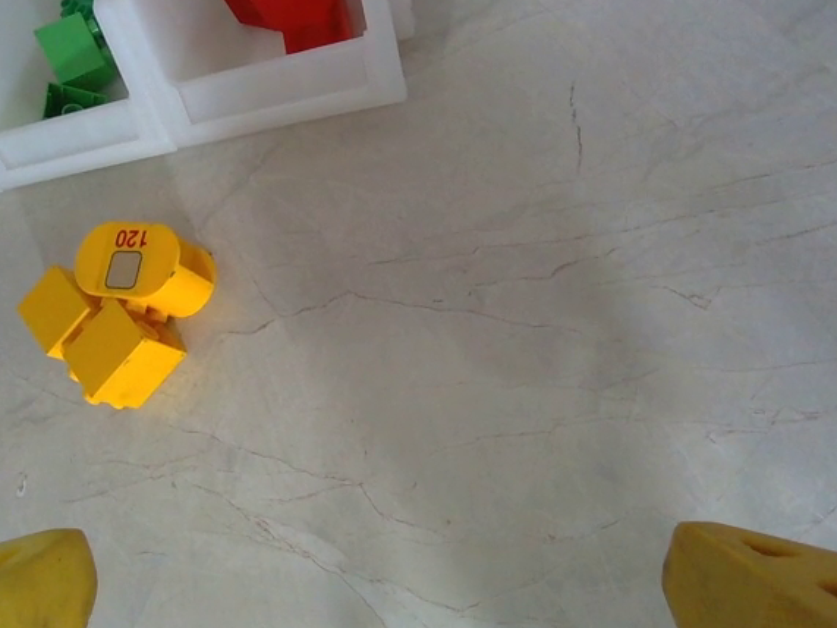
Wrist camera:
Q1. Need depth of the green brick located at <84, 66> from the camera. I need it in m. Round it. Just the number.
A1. 0.33

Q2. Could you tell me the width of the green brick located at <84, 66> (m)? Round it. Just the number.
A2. 0.03

